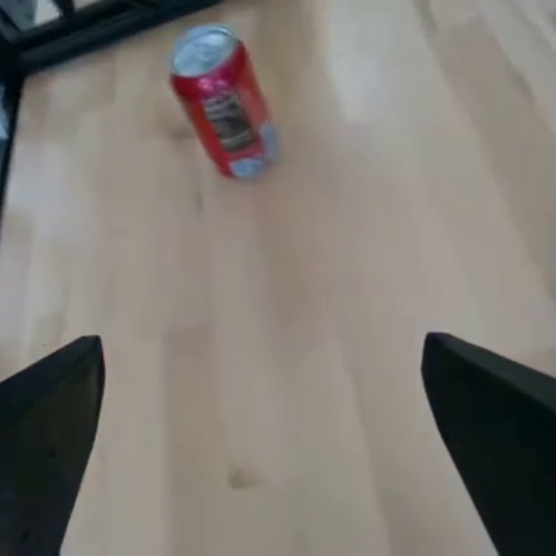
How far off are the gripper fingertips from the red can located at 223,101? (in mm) Something like 317 millimeters.
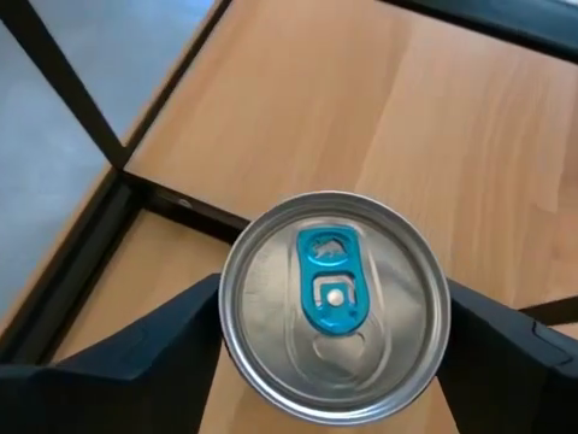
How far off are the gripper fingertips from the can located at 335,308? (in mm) Something like 24 millimeters.
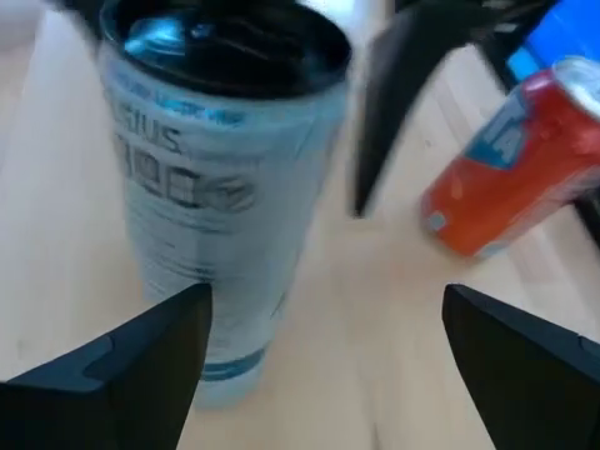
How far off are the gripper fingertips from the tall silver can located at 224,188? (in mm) Something like 41 millimeters.
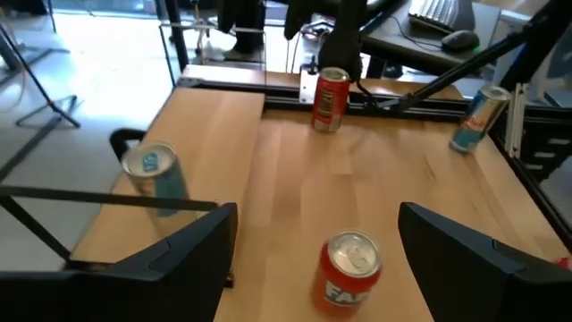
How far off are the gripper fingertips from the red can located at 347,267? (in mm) Something like 198 millimeters.
